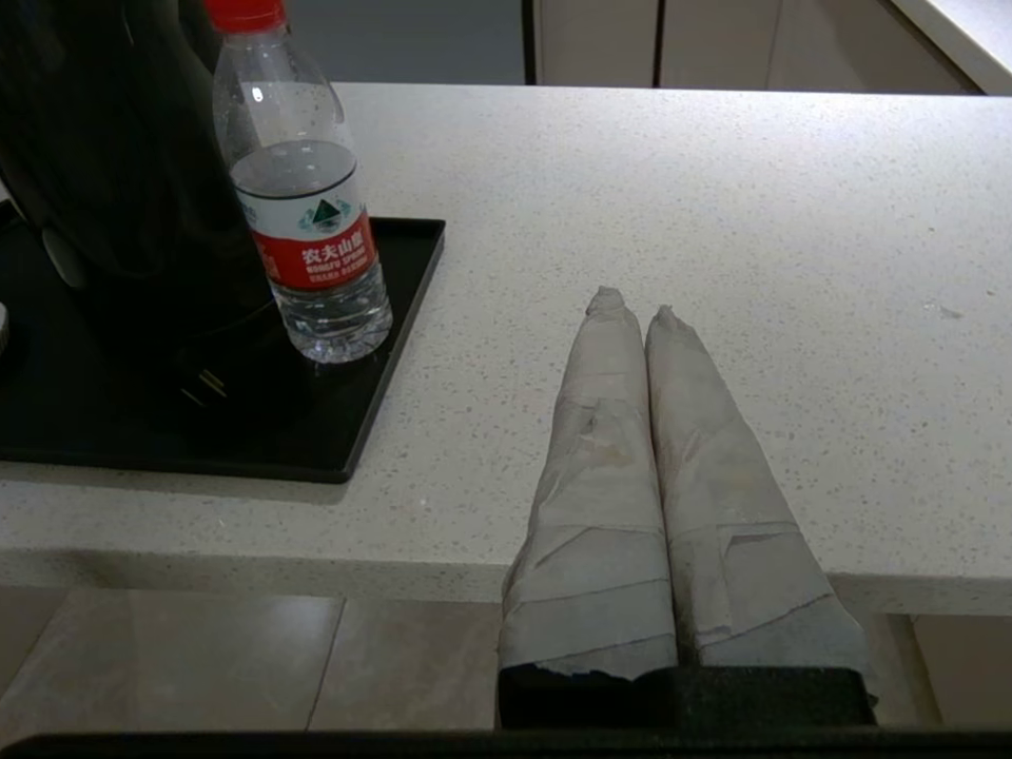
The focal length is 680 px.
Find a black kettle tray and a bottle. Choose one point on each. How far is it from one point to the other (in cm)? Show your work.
Black kettle tray: at (39, 412), depth ≈ 39.1 cm
Bottle: at (283, 135), depth ≈ 32.9 cm
Offset in the image plane ≈ 21.9 cm
Depth offset = 39.1 − 32.9 = 6.2 cm
Total distance = √(offset in the image plane² + depth offset²) = √(21.9² + 6.2²) = 22.8 cm
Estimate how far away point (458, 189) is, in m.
0.582
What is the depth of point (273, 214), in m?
0.349
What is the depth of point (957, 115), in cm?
69.6
